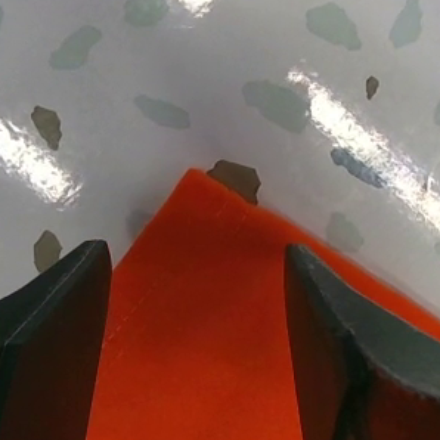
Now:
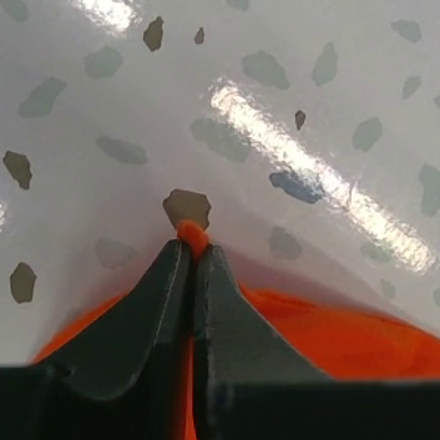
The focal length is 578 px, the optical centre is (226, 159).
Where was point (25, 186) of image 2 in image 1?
[54, 146]
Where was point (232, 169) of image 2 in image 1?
[288, 141]
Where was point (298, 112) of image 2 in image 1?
[370, 79]
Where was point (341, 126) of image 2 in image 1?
[421, 97]
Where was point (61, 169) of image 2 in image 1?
[93, 129]
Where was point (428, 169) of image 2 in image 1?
out of view
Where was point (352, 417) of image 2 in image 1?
on the gripper
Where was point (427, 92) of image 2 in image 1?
out of view
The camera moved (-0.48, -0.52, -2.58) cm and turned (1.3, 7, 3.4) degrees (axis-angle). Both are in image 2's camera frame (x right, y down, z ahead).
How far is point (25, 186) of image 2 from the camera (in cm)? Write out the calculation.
Match in image 1: (54, 146)
Lens distortion: small
Without the rotation = (54, 146) rotated by (-1.3, -7, -3.4) degrees = (-26, 172)
Shift in x = -26 - 25 = -51 px
Pixels from centre = -26 - 226 = -252 px
Depth = (focal length * move right - pixels from centre * move ahead) / shift = (578 * (-0.48) - (-252) * (-2.58)) / (-51) = (-277.44 - 650.16) / (-51) = -927.6 / (-51) = 18.2 cm
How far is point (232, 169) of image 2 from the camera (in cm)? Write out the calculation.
Match in image 1: (288, 141)
Lens distortion: small
Without the rotation = (288, 141) rotated by (-1.3, -7, -3.4) degrees = (216, 153)
Shift in x = 216 - 232 = -16 px
Pixels from centre = 216 - 226 = -10 px
Depth = (focal length * move right - pixels from centre * move ahead) / shift = (578 * (-0.48) - (-10) * (-2.58)) / (-16) = (-277.44 - 25.8) / (-16) = -303.24 / (-16) = 19.0 cm
